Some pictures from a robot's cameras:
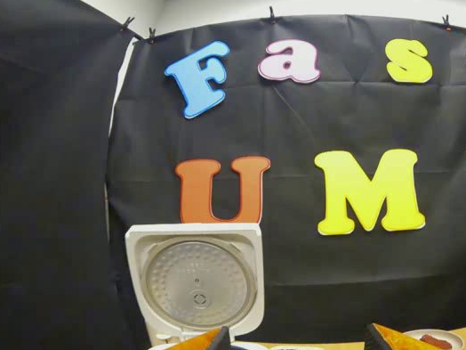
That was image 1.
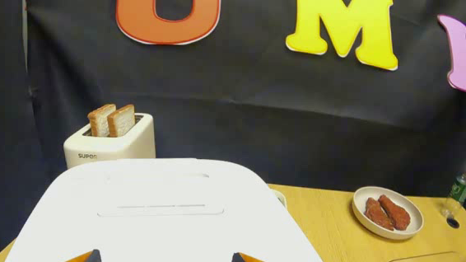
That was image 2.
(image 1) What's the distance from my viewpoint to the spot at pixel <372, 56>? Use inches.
Roughly 36.3 inches.
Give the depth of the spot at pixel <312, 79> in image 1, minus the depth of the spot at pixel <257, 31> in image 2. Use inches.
12.8 inches.
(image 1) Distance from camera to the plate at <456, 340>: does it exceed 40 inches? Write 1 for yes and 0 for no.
0
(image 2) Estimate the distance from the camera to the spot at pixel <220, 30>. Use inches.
Roughly 24.8 inches.
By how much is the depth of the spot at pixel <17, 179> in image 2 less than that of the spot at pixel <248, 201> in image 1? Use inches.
13.3 inches.
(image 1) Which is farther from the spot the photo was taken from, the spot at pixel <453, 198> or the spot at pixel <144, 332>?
The spot at pixel <144, 332>.
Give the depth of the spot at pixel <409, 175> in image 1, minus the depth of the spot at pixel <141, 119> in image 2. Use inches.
9.8 inches.
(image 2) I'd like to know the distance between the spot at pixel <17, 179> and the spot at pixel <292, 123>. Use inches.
Roughly 32.5 inches.
